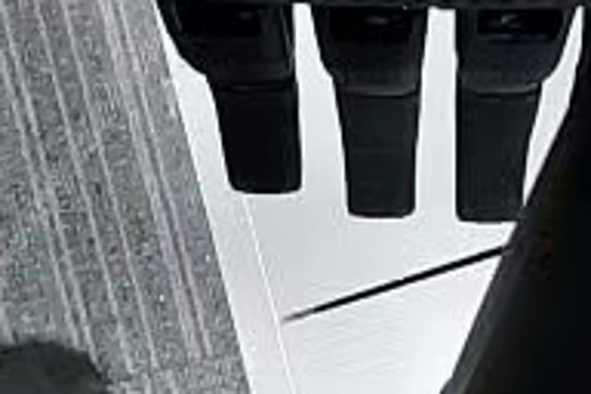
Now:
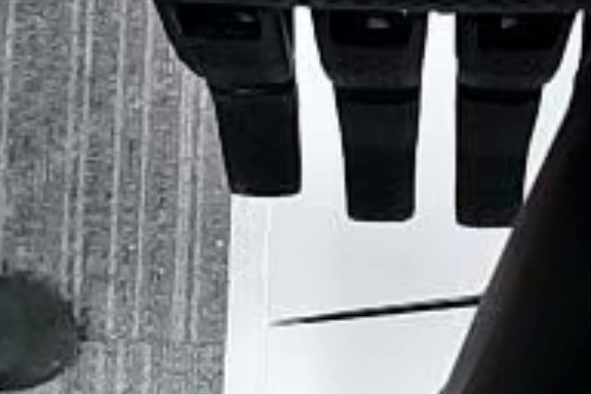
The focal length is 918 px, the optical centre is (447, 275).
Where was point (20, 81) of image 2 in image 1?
out of view
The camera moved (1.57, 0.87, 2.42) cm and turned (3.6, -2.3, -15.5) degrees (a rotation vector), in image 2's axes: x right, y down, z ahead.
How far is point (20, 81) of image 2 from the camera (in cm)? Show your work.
Same point in image 1: out of view, so can't triangulate
Estimated depth ≈ 54.1 cm
